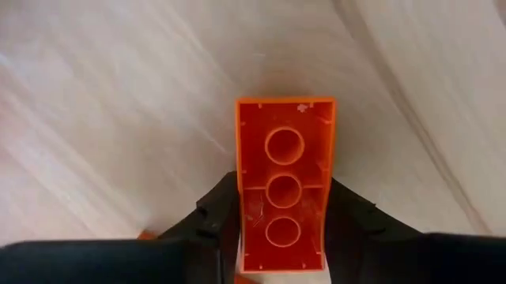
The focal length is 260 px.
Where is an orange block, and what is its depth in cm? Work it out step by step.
Position in the image: (285, 126)
Opposite edges: (238, 185), (330, 184)
Apparent span = √((330 - 238)² + (185 - 184)²) = 92 px
Actual span ≈ 3.1 cm
Distance = focal length × actual span / apparent span = 260 × 3.1 / 92 = 8.8 cm
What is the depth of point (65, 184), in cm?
10.9
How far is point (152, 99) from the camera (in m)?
0.10
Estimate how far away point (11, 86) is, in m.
0.10
